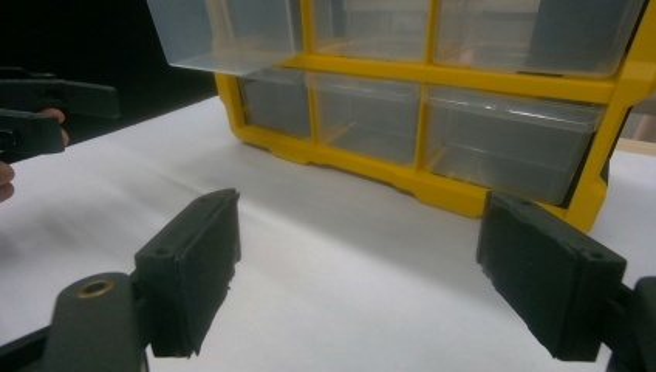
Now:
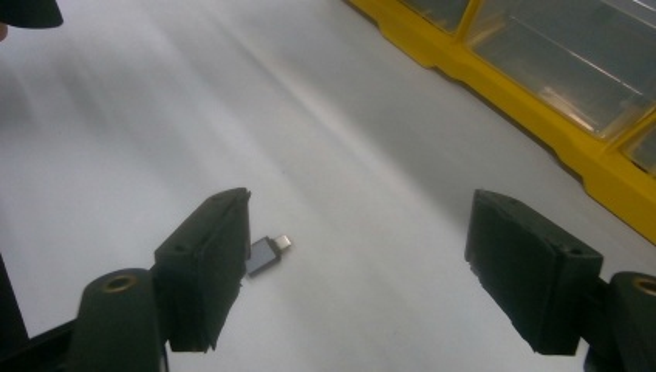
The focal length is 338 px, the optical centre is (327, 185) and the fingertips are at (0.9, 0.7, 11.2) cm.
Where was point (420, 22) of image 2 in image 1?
[293, 140]
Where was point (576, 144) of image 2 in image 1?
[400, 174]
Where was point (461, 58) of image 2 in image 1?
[322, 150]
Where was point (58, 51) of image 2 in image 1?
[40, 212]
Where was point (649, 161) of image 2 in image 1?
[440, 169]
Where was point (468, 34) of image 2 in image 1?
[321, 137]
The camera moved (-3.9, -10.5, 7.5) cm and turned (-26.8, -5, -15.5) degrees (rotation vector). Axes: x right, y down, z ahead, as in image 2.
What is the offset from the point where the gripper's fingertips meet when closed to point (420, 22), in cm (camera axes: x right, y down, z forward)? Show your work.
Same point in image 1: (293, 140)
Lens distortion: small
Corrected for the turn = (293, 140) rotated by (26.8, 5, 15.5) degrees = (359, -49)
Shift in y = -49 - 22 = -71 px
Pixels from centre = -49 - 185 = -234 px
Depth = (focal length * move down - pixels from centre * move ahead) / shift = (338 * (-10.5) - (-234) * 7.5) / (-71) = (-3549 - (-1755)) / (-71) = -1794 / (-71) = 25.3 cm
Right of the camera: about 7.0 cm
Down from the camera: about -12.3 cm
From the fingertips = (right, down, depth) - fingertips = (7.0, -12.3, 25.3) - (0.9, 0.7, 11.2) = (6.1, -13.0, 14.1) cm
Between the fingers? no
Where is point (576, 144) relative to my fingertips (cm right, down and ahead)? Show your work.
Same point in image 1: (400, 174)
Lens distortion: small
Corrected for the turn = (400, 174) rotated by (26.8, 5, 15.5) degrees = (467, 29)
Shift in y = 29 - 144 = -115 px
Pixels from centre = 29 - 185 = -156 px
Depth = (focal length * move down - pixels from centre * move ahead) / shift = (338 * (-10.5) - (-156) * 7.5) / (-115) = (-3549 - (-1170)) / (-115) = -2379 / (-115) = 20.7 cm
Right of the camera: about 15.4 cm
Down from the camera: about -2.5 cm
From the fingertips = (right, down, depth) - fingertips = (15.4, -2.5, 20.7) - (0.9, 0.7, 11.2) = (14.5, -3.2, 9.5) cm
Between the fingers? no
